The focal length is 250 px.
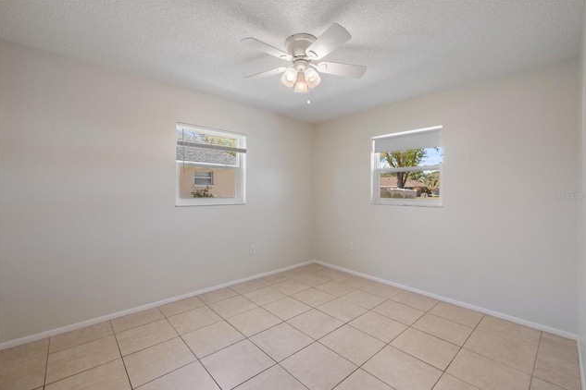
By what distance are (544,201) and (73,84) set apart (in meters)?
4.48

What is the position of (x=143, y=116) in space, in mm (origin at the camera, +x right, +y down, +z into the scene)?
(-1610, -840, 2666)

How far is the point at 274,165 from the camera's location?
3877mm

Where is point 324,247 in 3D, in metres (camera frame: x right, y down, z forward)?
(0.55, 0.91, 4.29)

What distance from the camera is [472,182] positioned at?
2.68 metres

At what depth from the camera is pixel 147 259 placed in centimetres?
270

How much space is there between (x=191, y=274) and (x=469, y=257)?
10.5 ft

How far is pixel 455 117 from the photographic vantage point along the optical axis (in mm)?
2806

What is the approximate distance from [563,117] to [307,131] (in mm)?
3077

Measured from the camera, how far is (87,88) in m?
2.35

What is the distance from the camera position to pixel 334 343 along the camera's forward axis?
2102 millimetres

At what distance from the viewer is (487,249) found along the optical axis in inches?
102

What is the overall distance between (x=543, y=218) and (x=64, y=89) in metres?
4.55

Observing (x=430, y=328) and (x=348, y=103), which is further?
(x=348, y=103)

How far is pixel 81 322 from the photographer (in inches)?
91.5

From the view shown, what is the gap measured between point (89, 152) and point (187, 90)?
1.24 m

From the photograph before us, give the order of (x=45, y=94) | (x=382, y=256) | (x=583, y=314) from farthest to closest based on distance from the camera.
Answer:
(x=382, y=256)
(x=45, y=94)
(x=583, y=314)

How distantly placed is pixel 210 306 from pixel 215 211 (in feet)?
3.74

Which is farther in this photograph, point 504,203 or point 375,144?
point 375,144

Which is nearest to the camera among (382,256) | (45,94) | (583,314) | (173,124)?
(583,314)

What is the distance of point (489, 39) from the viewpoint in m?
1.92

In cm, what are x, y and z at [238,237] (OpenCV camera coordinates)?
(-76, 60, 346)
